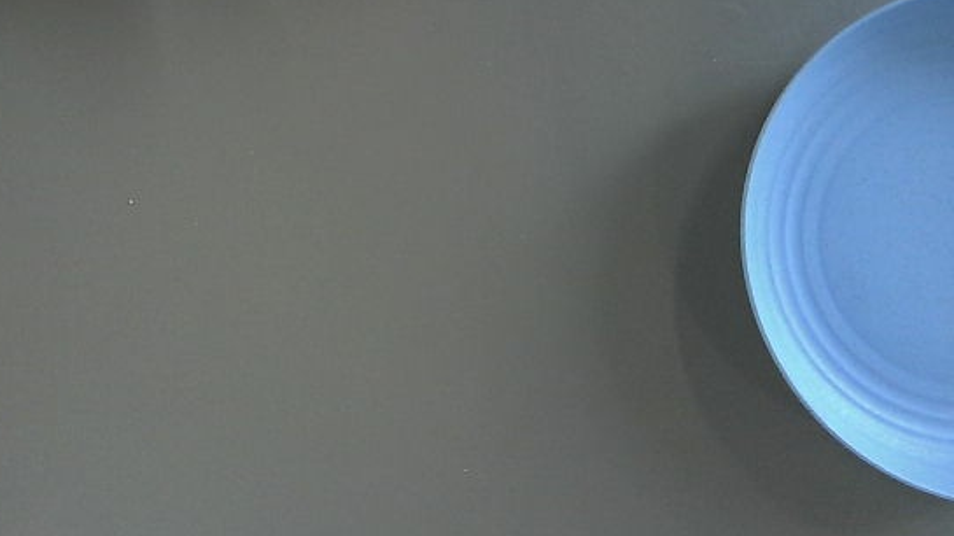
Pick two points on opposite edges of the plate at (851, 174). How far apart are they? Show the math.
True size ~ 17.9 cm
Edge pixels: (848, 28), (848, 445)
Size in pixels = 445 - 28 = 417 px
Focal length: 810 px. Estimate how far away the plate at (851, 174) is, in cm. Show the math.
Distance from the camera = focal length * true size / size in pixels = 810 * 17.9 / 417 = 34.8 cm
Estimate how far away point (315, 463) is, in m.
0.380
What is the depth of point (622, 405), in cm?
37.5
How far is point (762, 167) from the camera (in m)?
0.361
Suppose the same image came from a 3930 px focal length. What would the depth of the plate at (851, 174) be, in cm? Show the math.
Distance from the camera = focal length * true size / size in pixels = 3930 * 17.9 / 417 = 168.7 cm
